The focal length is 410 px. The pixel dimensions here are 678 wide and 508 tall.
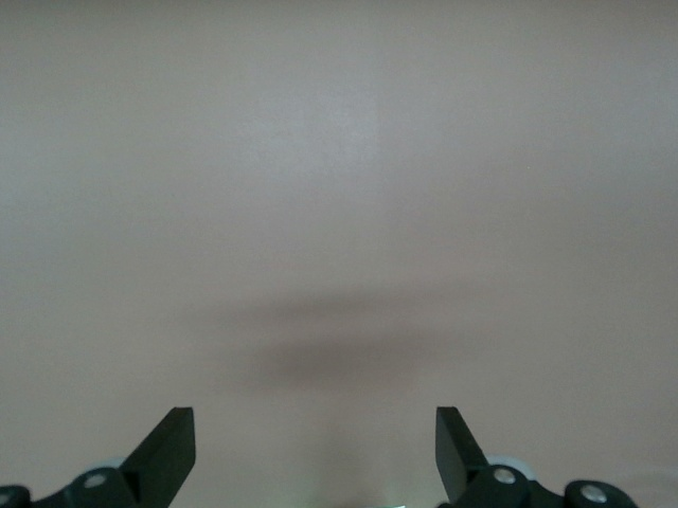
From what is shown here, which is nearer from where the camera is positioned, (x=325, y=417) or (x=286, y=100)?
(x=286, y=100)

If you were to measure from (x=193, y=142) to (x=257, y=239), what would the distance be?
17.2cm

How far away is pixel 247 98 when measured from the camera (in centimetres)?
59.9

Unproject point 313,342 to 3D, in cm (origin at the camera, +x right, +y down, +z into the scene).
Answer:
(-4.7, 13.5, 66.0)

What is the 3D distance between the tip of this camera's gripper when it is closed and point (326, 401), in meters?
0.539

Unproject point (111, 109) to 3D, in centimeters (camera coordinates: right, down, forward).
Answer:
(-33.9, -22.0, 59.9)

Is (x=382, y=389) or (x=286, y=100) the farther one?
(x=382, y=389)

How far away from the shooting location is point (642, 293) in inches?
25.64

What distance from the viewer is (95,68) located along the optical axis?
58.9 centimetres

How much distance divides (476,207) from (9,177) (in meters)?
0.709

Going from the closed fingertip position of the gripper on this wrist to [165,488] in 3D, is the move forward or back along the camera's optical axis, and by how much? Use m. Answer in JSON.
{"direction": "back", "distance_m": 0.031}

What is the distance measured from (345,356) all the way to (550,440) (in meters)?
0.374

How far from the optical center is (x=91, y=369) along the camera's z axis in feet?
2.160

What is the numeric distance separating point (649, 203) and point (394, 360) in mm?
466

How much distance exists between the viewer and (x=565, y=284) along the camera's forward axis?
2.131ft

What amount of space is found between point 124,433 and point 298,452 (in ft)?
0.952

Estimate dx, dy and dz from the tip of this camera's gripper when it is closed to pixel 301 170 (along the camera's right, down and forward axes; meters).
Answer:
(-0.051, -0.194, 0.453)

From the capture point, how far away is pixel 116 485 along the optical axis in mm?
106

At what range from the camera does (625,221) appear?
2.080 feet

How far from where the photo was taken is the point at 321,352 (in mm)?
662

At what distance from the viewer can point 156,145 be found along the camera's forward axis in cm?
60.8

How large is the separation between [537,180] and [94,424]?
31.98 inches

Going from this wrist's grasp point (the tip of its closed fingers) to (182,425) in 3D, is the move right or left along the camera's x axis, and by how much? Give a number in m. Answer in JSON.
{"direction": "left", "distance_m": 0.047}

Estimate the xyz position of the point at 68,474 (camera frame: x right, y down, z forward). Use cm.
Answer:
(-46.0, 36.3, 68.4)
